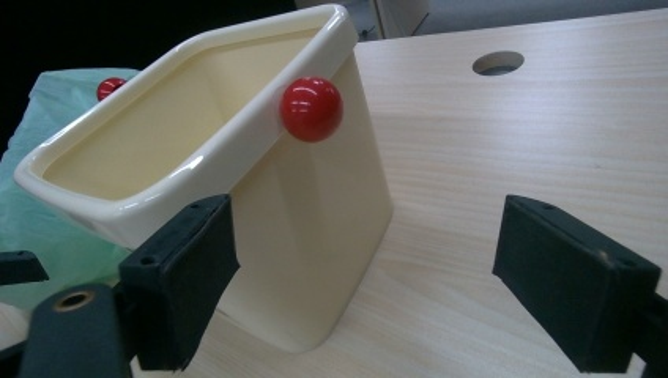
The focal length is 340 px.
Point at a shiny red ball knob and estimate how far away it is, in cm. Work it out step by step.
Pixel: (312, 103)
Edges: (311, 77), (311, 140)
Size in the image = 140 - 77 = 63 px
Physical size: about 2.4 cm
Distance = focal length * physical size / size in the image = 340 * 2.4 / 63 = 13.0 cm
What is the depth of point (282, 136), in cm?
15.5
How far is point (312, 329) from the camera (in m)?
0.205
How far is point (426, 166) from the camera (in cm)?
29.1
